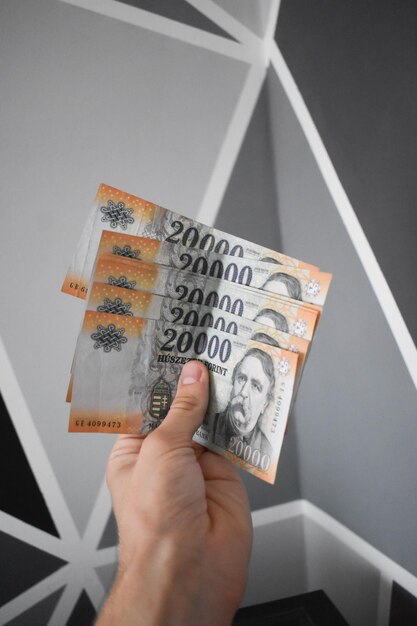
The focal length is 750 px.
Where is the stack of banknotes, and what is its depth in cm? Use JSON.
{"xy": [184, 321], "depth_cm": 47.4}
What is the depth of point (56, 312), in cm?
56.2
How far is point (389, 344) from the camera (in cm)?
50.8
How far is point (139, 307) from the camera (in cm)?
46.4
